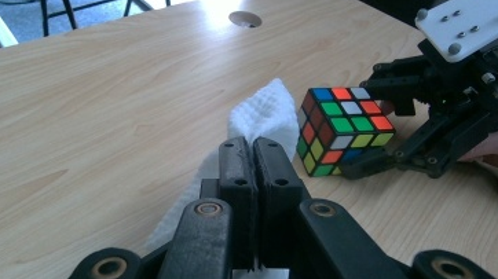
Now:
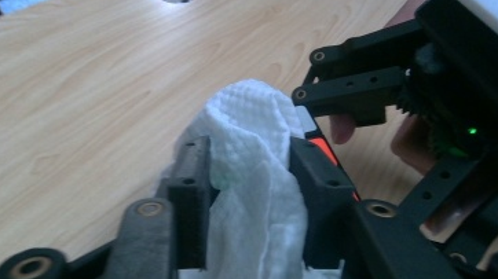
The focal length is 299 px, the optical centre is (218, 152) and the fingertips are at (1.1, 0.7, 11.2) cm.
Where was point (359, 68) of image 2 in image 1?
[398, 74]
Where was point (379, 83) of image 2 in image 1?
[406, 82]
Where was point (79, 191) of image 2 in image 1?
[169, 152]
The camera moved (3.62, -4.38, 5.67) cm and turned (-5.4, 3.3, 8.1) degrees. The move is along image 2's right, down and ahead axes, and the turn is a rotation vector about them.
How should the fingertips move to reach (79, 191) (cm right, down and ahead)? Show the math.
In image 1: (169, 152)
Lens distortion: small
Corrected for the turn = (169, 152) rotated by (5.4, -3.3, -8.1) degrees = (149, 132)
Parallax in x = 149 - 79 = 70 px
Pixels from centre = 149 - 218 = -69 px
Depth = (focal length * move right - pixels from centre * move ahead) / parallax = (299 * 3.62 - (-69) * 5.67) / 70 = (1082.38 - (-391.23)) / 70 = 1473.61 / 70 = 21.1 cm
Right of the camera ~ -9.9 cm
Down from the camera ~ 2.8 cm
Offset = (right, down, depth) - fingertips = (-9.9, 2.8, 21.1) - (1.1, 0.7, 11.2) = (-11.0, 2.1, 9.9) cm
Is that point where the fingertips would close? no
